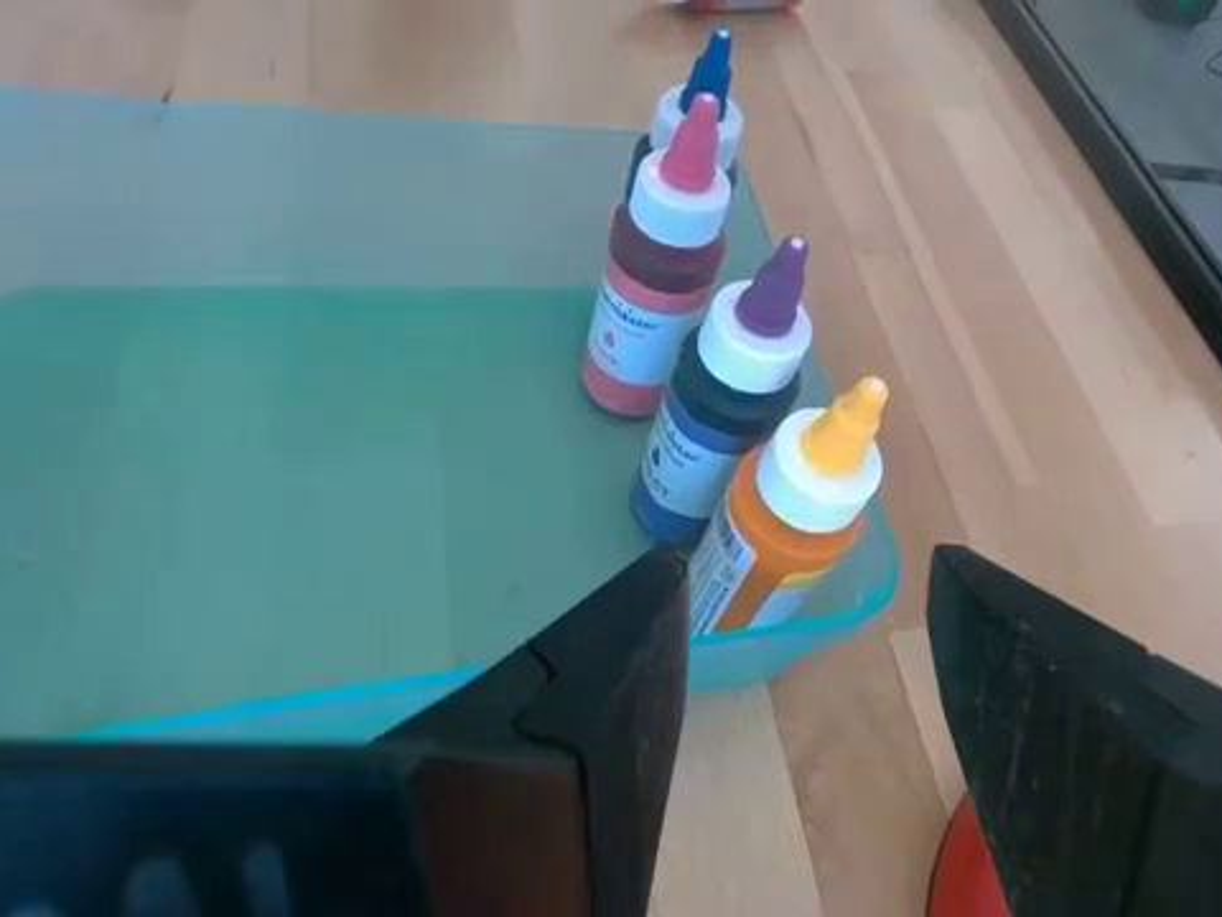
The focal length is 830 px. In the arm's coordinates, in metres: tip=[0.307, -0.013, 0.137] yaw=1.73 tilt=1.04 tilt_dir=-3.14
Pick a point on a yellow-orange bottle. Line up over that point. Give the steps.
Yellow-orange bottle: pixel (780, 513)
Spot straight below the gripper: (627, 855)
Gap right in the image ≈ 0.018 m
Gap up in the image ≈ 0.058 m
Image right, in the arm's axes = (cos(yaw), sin(yaw)) = (cos(1.73), sin(1.73)) = (-0.159, 0.987)
Image up, in the arm's axes = (-sin(yaw), cos(yaw)) = (-0.987, -0.159)
Move = gap right * image right + gap up * image up = 0.018 * (-0.159, 0.987) + 0.058 * (-0.987, -0.159) = (-0.060, 0.009) m
Goal = tip + move = (0.307, -0.013) + (-0.060, 0.009) = (0.247, -0.004) m
Distance to move = sqrt((-0.060)^2 + 0.009^2) = 0.061 m
Lined up already (within 0.02 m)? 0.061 >= 0.02, so no
